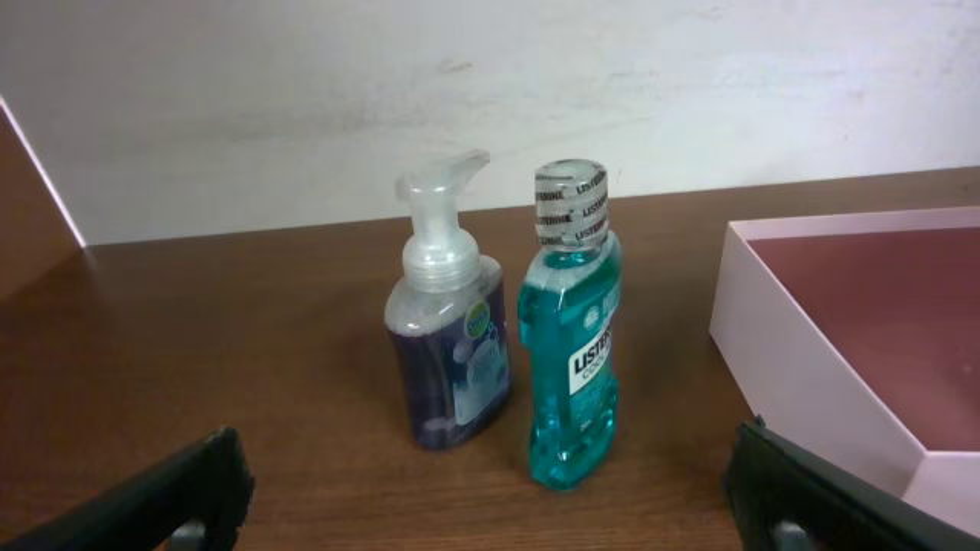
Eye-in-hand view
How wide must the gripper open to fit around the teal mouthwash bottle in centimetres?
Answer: Measured across, the teal mouthwash bottle comes to 4.3 centimetres.
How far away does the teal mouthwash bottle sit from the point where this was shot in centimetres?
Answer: Along the camera's viewing axis, the teal mouthwash bottle is 22.1 centimetres out.
